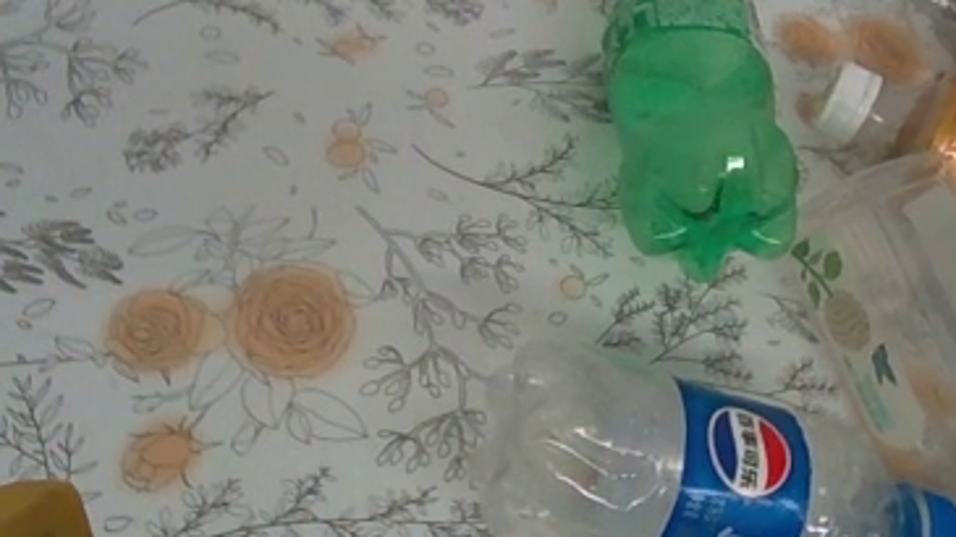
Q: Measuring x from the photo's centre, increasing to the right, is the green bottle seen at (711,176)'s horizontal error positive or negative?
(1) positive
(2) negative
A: 1
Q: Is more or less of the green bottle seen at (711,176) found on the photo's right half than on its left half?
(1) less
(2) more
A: 2
